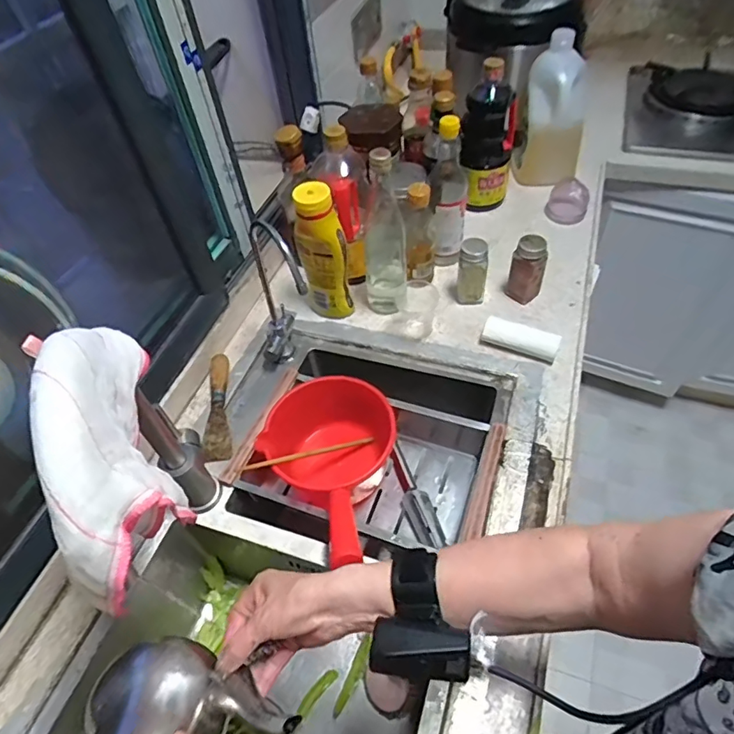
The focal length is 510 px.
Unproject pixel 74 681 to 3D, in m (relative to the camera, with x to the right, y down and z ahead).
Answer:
(-0.319, 0.344, 0.559)

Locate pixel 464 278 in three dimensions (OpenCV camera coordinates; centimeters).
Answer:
(16.2, -14.7, 85.1)

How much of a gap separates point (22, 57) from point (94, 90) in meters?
0.380

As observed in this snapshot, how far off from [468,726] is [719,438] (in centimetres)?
155.3

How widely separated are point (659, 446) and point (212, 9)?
1.677 metres

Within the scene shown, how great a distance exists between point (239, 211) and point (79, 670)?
680 mm

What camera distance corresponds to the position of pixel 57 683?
553mm

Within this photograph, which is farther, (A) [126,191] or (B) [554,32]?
(B) [554,32]

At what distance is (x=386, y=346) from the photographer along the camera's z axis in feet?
2.760

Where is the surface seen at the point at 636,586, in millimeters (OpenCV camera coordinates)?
(173, 141, 330)

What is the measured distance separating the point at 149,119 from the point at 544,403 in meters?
0.648

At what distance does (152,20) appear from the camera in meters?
0.617

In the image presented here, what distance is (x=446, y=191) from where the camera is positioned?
3.070 ft

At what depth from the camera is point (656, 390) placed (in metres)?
1.692

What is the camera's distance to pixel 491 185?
3.482 ft

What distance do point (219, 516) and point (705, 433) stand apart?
163.3cm

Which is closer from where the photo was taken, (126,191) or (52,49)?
(126,191)

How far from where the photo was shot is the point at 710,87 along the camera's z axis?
3.847 feet

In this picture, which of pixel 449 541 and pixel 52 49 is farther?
pixel 52 49

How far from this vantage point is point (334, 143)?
78.3 centimetres

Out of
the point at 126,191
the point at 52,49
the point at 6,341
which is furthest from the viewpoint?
the point at 52,49

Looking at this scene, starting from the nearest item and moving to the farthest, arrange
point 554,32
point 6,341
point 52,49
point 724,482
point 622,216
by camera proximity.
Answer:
point 6,341 → point 52,49 → point 554,32 → point 622,216 → point 724,482

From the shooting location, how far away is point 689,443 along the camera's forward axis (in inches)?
64.87
